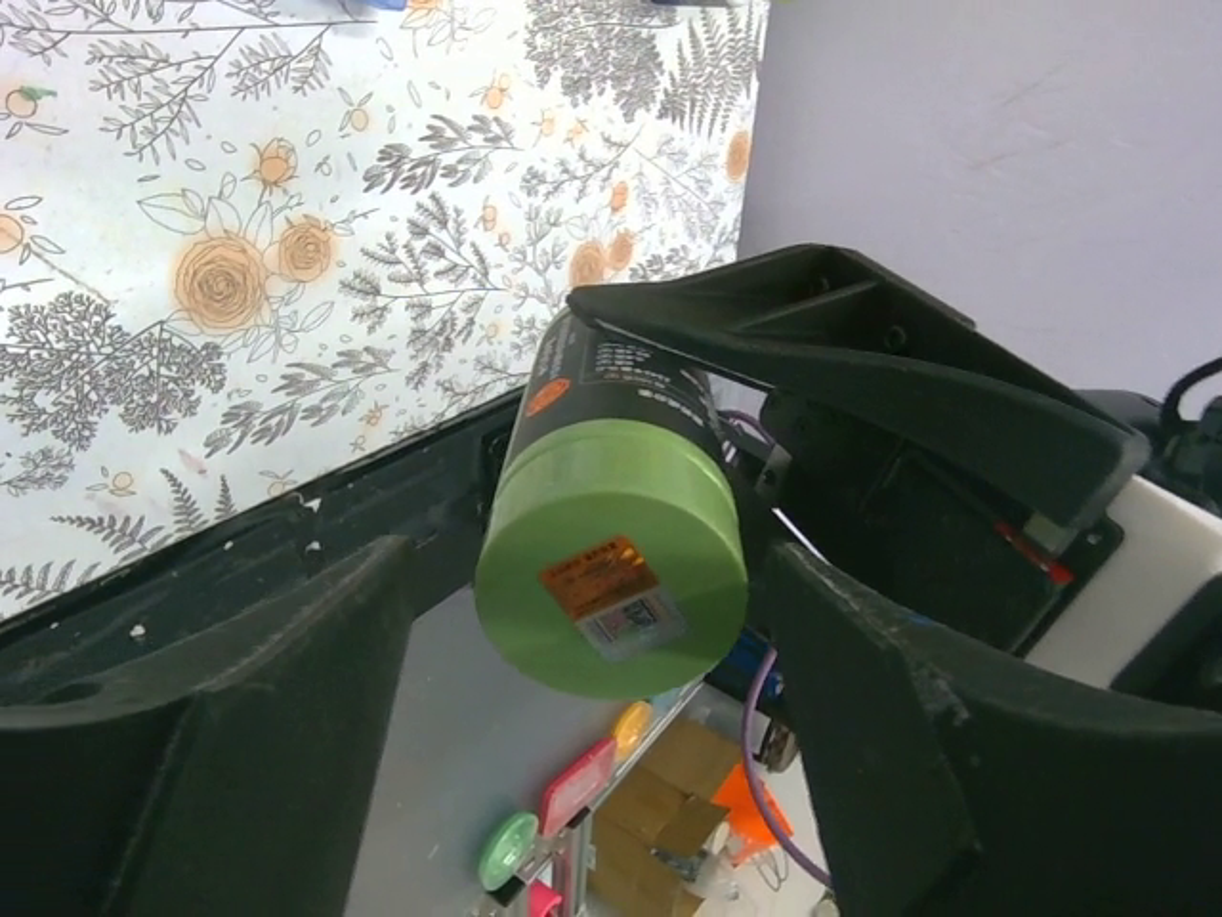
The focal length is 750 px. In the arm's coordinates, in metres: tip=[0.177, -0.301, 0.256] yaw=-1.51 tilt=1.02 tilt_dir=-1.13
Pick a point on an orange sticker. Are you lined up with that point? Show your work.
Orange sticker: pixel (608, 574)
Where the gripper would land if lowered straight down: (589, 555)
Error right in the image ~ -0.012 m, after correcting for the viewing angle (in raw pixels, the point is right of the landing spot)
Error up in the image ~ 0.010 m, after correcting for the viewing angle (in raw pixels, the point is below the landing spot)
Image right, in the arm's axes = (cos(yaw), sin(yaw)) = (cos(-1.51), sin(-1.51)) = (0.061, -0.998)
Image up, in the arm's axes = (-sin(yaw), cos(yaw)) = (0.998, 0.061)
Move = error right * image right + error up * image up = -0.012 * (0.061, -0.998) + 0.010 * (0.998, 0.061) = (0.009, 0.013) m
New position = tip + move = (0.177, -0.301) + (0.009, 0.013) = (0.186, -0.288) m
Distance to move = sqrt(0.009**2 + 0.013**2) = 0.016 m
Lined up (within 0.02 m)? 0.016 < 0.02, so yes
